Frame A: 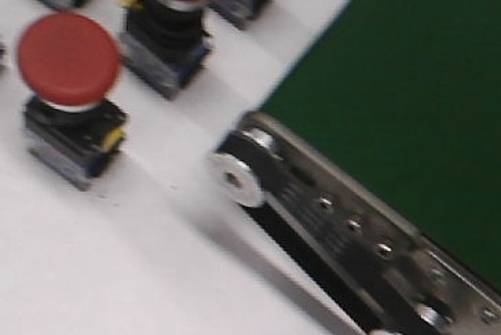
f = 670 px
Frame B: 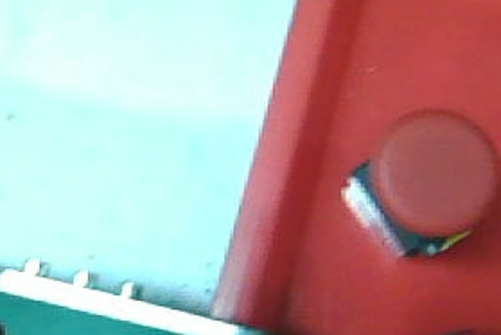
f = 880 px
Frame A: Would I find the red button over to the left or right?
left

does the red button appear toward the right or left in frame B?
right

